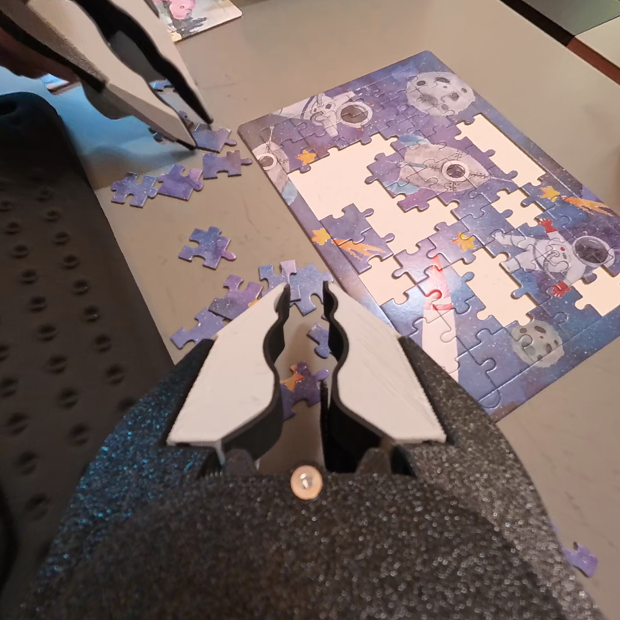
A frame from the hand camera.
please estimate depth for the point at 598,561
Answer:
The point at 598,561 sits about 14 centimetres away.
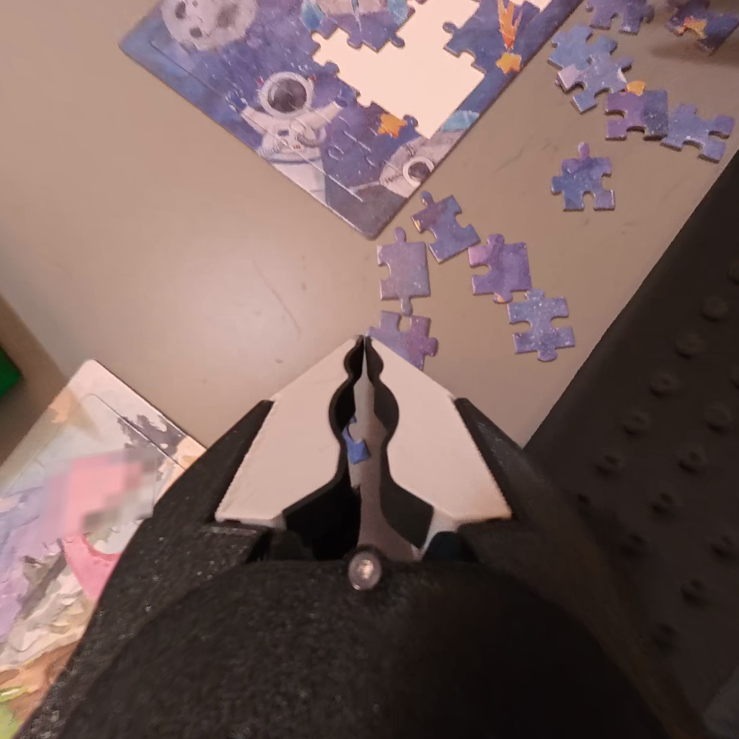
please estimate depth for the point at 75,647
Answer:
The point at 75,647 sits about 15 centimetres away.
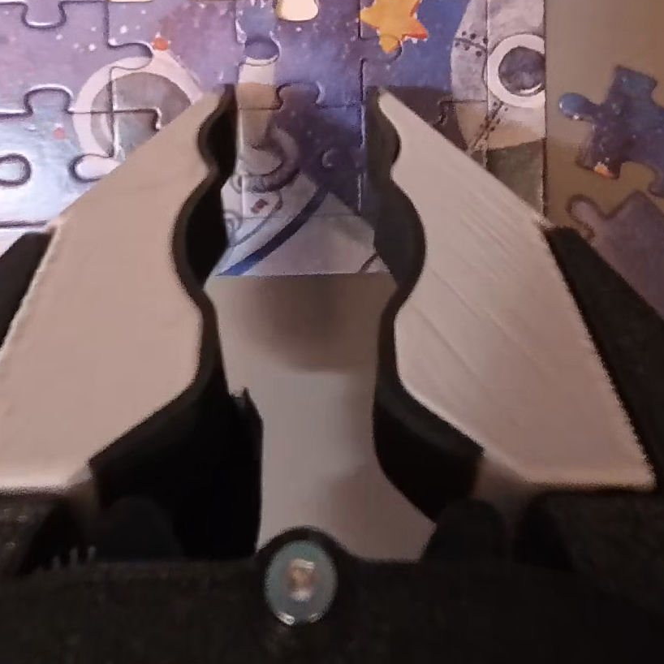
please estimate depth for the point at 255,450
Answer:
The point at 255,450 sits about 18 centimetres away.
